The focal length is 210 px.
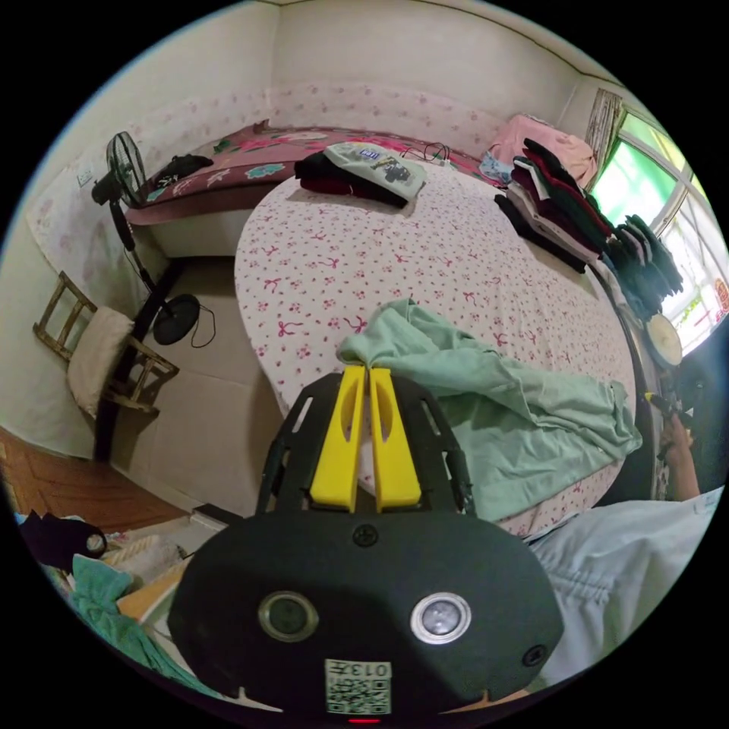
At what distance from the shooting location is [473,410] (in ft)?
0.827

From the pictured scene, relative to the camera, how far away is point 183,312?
1129 millimetres

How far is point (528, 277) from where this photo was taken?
1.361 ft

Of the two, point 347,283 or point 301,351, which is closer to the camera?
point 301,351

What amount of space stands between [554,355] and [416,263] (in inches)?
12.89

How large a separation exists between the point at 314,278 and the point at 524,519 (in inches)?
18.97

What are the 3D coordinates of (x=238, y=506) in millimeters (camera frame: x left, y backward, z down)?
(666, -841, 706)

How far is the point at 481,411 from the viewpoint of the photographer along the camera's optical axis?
0.253m

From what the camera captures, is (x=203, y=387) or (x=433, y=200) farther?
(x=203, y=387)

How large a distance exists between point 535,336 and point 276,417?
43.06 inches

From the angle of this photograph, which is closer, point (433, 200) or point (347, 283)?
point (347, 283)

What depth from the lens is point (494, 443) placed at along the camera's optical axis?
24.4 cm

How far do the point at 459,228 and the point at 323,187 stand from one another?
35.7 cm

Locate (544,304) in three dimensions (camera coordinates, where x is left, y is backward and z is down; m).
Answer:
(-0.412, -0.384, -0.152)

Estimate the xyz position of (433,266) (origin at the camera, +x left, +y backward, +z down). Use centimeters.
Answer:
(-12.4, -36.1, -19.1)

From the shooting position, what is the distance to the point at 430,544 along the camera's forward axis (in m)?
0.043

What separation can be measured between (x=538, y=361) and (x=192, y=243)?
1.814 meters

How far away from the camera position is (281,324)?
0.275m

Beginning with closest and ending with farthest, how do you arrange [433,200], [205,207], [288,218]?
1. [288,218]
2. [433,200]
3. [205,207]

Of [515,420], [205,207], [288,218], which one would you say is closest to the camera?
[515,420]

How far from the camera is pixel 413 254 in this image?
0.369 m

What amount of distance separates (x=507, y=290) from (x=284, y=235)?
0.466 meters

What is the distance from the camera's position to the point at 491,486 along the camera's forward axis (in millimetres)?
209
